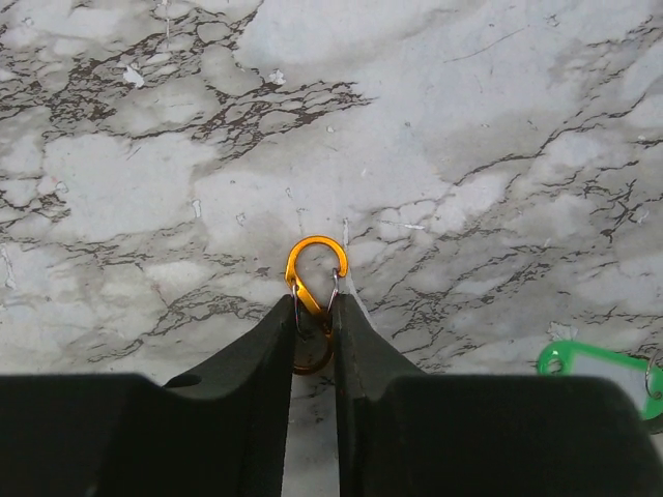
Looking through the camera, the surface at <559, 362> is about 153 mm away.
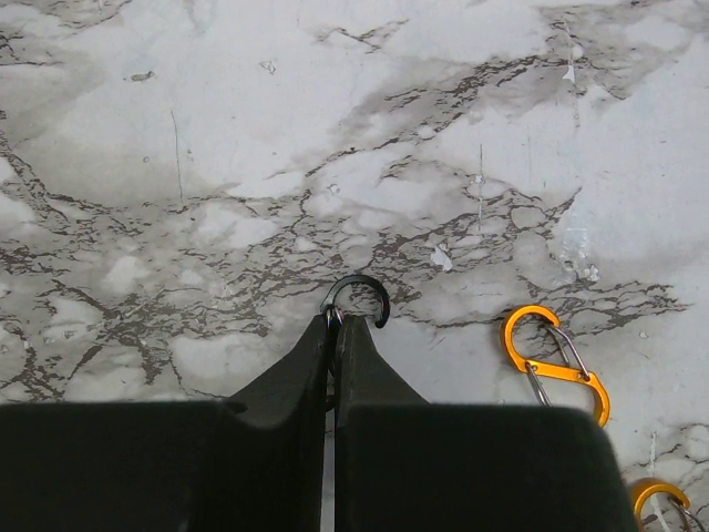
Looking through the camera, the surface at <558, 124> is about 161 mm away.
